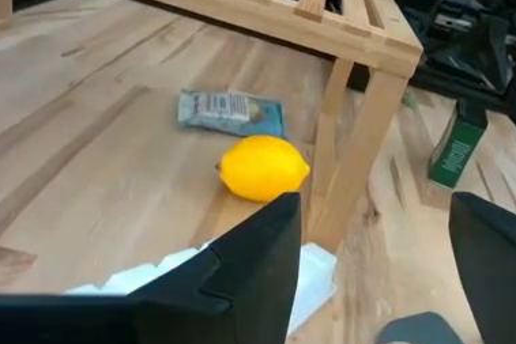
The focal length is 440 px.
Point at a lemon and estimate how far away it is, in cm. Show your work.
Position in the image: (262, 167)
Edges: (230, 190), (295, 147)
Apparent span = sqrt((295 - 230)^2 + (190 - 147)^2) = 78 px
True span ≈ 5.8 cm
Depth = focal length * true span / apparent span = 440 * 5.8 / 78 = 32.7 cm
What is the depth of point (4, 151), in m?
0.305
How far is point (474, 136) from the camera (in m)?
0.429
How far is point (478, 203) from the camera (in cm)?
8.9
